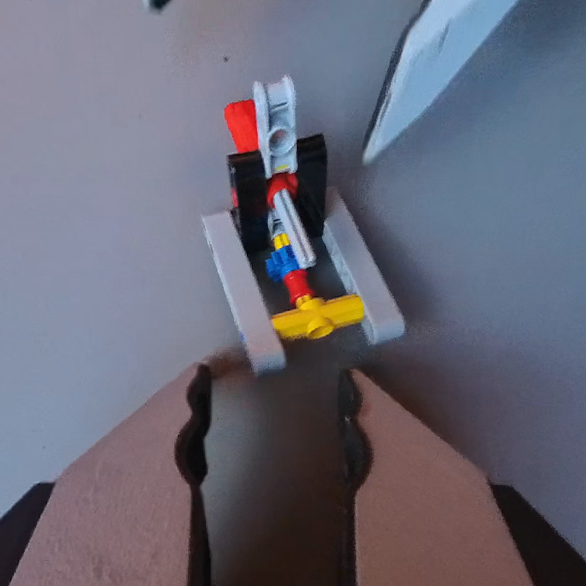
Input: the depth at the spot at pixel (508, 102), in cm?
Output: 20.2 cm
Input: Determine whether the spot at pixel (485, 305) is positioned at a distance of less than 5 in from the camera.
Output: No
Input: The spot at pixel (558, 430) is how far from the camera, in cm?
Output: 15.2 cm
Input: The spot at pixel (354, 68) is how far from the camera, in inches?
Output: 8.0 in
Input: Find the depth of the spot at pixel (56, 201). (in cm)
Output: 17.4 cm
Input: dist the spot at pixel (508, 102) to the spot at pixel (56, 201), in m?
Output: 0.147 m
